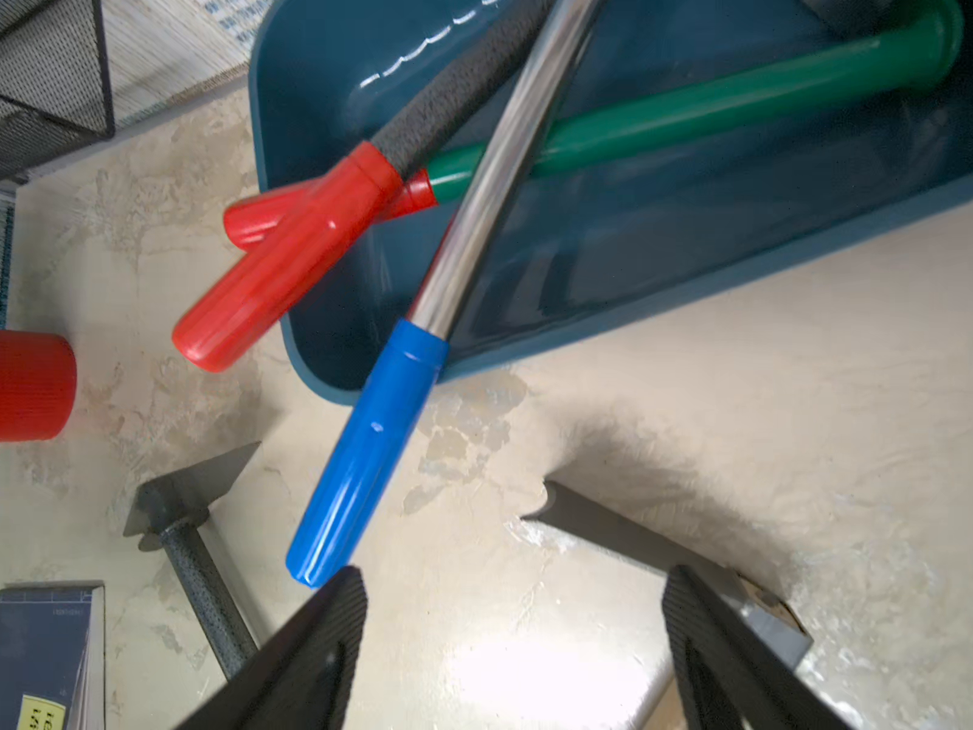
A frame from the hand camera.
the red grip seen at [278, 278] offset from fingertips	left: 3.9in / up: 1.6in / forward: 4.1in
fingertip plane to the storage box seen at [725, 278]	3.4in
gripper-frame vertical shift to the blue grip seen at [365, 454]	down: 0.8in
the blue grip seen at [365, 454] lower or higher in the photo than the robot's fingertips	higher
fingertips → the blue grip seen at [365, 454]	3.9in
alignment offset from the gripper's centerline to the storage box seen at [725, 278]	right: 3.0in / up: 1.8in
